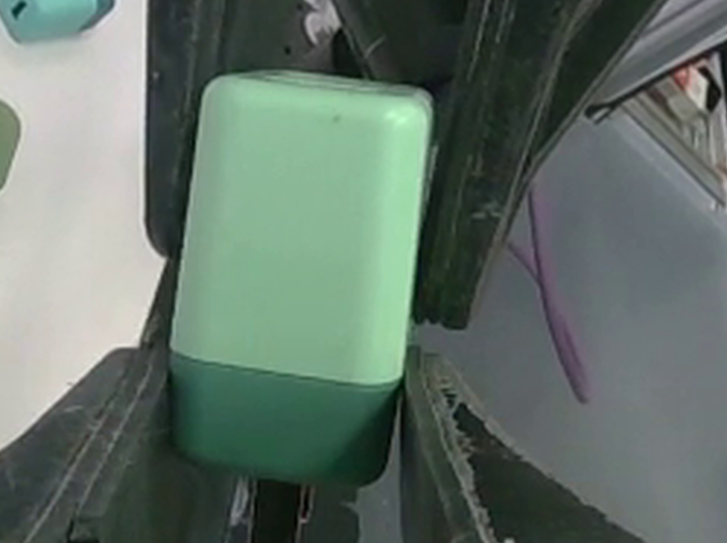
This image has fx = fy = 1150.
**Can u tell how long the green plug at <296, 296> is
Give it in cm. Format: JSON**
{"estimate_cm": 5}

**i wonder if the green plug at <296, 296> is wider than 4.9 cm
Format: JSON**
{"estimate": false}

